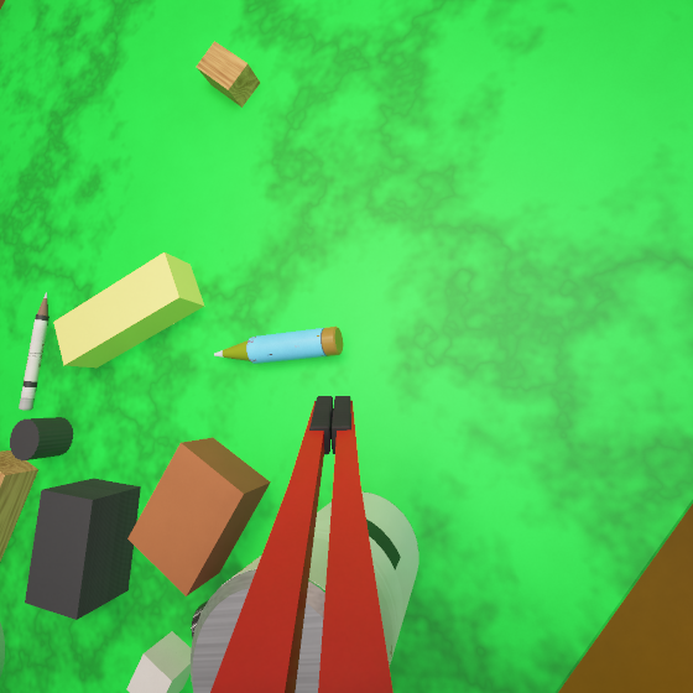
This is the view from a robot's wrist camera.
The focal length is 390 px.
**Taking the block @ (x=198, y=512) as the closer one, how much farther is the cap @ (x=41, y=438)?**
Behind the block @ (x=198, y=512), at a greater camera distance, sits the cap @ (x=41, y=438), by 5.7 cm.

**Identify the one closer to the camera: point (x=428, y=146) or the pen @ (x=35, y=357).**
Point (x=428, y=146) and the pen @ (x=35, y=357) differ in depth, and the closer of them is point (x=428, y=146).

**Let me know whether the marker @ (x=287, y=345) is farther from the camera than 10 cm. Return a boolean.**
true

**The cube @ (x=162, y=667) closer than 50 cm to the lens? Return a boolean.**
true

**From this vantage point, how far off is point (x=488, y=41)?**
The photo places point (x=488, y=41) at a depth of 25.5 cm.

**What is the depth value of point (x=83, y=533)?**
The camera is separated from point (x=83, y=533) by 25.5 cm.

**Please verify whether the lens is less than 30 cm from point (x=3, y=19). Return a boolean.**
false

